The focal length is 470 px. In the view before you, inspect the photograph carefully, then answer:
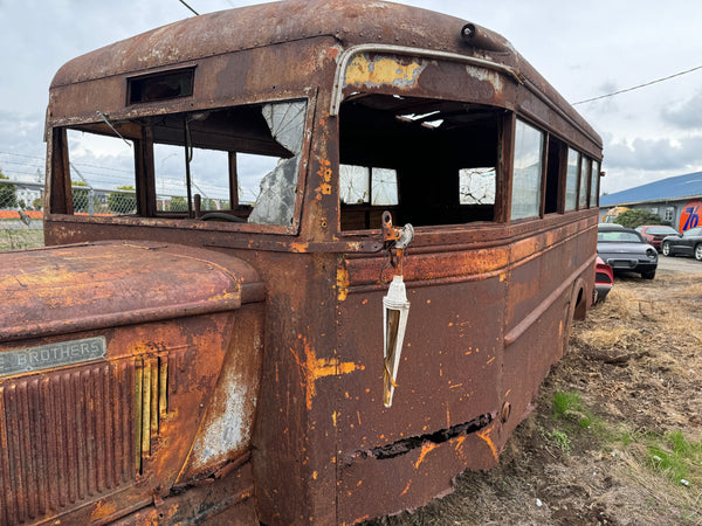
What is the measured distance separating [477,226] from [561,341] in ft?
9.02

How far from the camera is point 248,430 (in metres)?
2.01

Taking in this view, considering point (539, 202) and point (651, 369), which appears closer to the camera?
point (539, 202)

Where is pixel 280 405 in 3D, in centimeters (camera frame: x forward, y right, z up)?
(195, -29, -59)

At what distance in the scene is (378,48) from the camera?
1804mm

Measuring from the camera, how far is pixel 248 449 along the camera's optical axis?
2.04 meters

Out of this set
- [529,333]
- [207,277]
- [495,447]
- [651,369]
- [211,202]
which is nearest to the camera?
[207,277]

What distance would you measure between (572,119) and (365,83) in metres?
2.82

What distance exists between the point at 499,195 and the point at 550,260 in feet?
4.68

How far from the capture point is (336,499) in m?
1.98

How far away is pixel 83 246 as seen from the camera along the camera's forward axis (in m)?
2.22

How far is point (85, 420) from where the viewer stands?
154cm

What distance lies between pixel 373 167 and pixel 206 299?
3299 mm

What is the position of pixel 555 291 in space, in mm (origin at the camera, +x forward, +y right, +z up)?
(3814, 1650, -232)

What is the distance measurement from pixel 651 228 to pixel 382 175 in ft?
58.2

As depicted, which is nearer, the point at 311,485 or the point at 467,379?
the point at 311,485

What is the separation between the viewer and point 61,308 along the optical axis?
4.89 ft

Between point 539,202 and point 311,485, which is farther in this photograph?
point 539,202

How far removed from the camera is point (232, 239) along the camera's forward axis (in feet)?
6.55

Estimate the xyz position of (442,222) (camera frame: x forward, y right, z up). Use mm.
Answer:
(5086, 990, 435)

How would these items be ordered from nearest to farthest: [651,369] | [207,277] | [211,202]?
[207,277]
[211,202]
[651,369]

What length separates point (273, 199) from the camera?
1.96 m

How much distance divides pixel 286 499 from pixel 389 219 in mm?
1246
